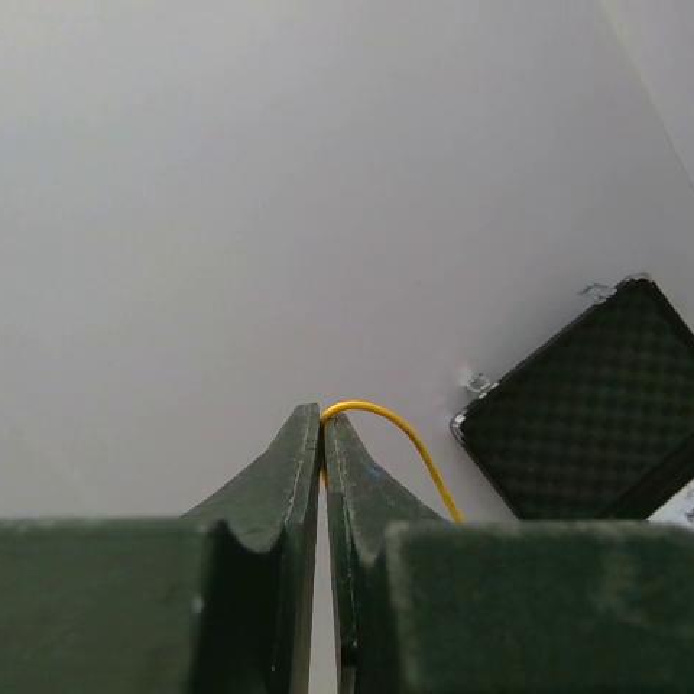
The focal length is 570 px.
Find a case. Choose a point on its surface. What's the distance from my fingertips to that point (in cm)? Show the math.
Where the fingertips would meet: pixel (323, 420), depth ≈ 14.9 cm
Case: pixel (607, 420), depth ≈ 66.4 cm
Forward = object depth − fingertip depth = 66.4 − 14.9 = 51.5 cm
Right of the fingertips ≈ 33.1 cm
Down from the fingertips ≈ 6.2 cm
Straight-line distance = √(forward² + right² + down²) = √(51.5² + 33.1² + 6.2²) = 61.5 cm
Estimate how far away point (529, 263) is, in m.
0.685
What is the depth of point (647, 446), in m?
0.667
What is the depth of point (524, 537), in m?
0.033
